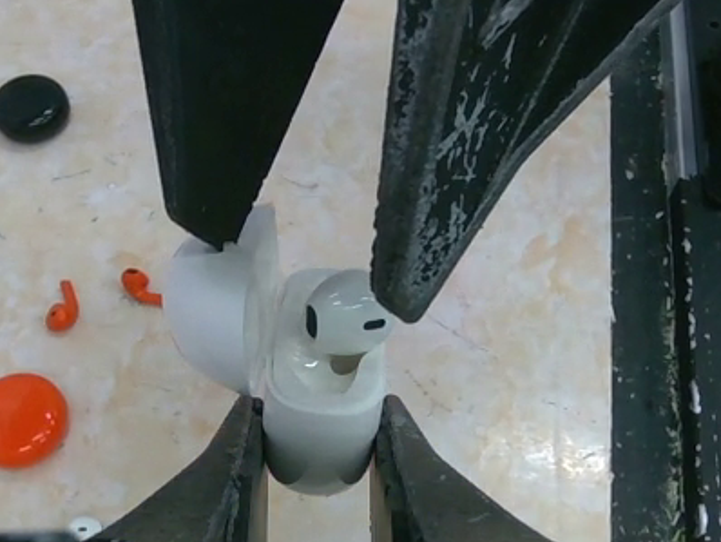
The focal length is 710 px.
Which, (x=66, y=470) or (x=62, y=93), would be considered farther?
(x=62, y=93)

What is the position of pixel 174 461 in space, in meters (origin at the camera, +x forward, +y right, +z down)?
(0.347, -0.094, 0.096)

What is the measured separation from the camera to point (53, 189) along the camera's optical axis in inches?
16.98

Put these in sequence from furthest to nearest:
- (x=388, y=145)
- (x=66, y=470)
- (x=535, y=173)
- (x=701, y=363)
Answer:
(x=535, y=173) > (x=701, y=363) > (x=66, y=470) > (x=388, y=145)

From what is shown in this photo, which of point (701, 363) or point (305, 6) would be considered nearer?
point (305, 6)

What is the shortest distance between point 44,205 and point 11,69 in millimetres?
124

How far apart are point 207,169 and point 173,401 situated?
0.281 metres

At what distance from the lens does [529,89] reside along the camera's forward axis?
0.101 meters

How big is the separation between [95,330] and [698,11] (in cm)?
44.8

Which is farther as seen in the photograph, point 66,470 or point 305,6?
point 66,470

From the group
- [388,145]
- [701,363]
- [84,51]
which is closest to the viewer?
[388,145]

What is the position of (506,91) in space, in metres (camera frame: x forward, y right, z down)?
(0.095, 0.019, -0.023)

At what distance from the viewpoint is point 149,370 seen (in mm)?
371

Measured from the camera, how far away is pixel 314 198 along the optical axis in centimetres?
43.3

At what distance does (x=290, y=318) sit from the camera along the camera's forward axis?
123 mm

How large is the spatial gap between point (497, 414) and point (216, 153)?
0.290 m

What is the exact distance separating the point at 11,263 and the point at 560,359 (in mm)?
316

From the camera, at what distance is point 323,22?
0.383 feet

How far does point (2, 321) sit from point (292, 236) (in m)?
0.171

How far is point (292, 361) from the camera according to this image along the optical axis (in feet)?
0.380

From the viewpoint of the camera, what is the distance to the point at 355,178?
442 millimetres

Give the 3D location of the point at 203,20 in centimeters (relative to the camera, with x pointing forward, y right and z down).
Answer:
(9.7, -2.1, -3.4)

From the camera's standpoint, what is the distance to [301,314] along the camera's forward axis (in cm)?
12.3
